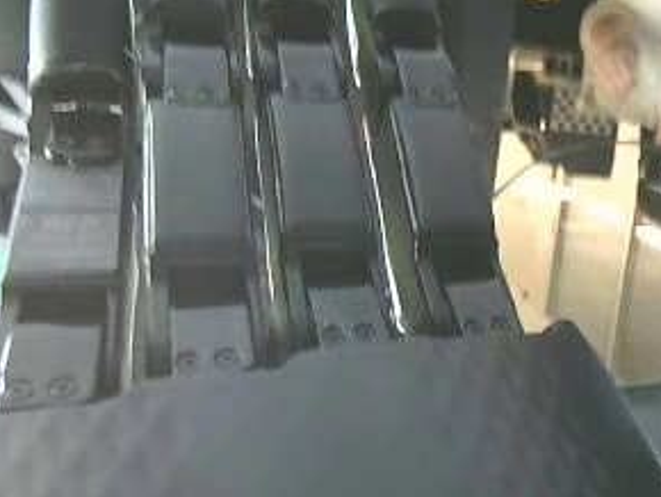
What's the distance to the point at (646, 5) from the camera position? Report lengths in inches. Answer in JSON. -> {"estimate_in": 55.3}
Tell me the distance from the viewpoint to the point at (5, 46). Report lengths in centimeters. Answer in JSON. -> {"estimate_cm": 64.2}
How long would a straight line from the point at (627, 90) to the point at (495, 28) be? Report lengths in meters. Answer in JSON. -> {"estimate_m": 0.404}
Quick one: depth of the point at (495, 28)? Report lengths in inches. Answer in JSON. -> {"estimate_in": 45.1}
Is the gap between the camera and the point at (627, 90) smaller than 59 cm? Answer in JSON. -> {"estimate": false}
